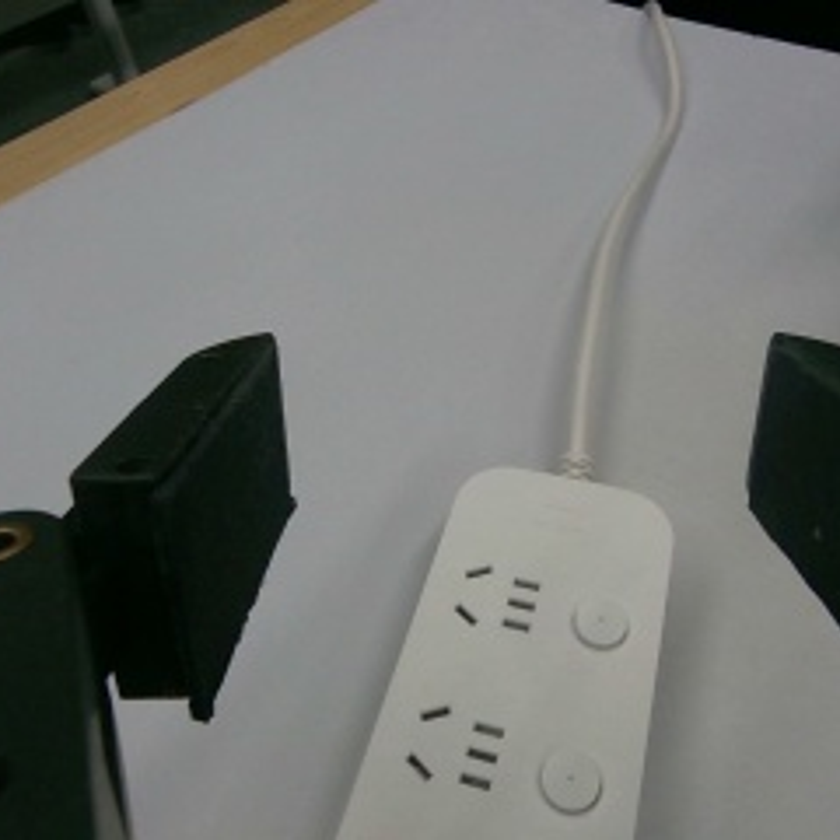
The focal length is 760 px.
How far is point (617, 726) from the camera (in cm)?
19.3
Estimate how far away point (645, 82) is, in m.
0.463
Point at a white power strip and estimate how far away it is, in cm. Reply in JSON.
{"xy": [512, 726], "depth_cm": 19.4}
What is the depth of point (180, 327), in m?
0.343
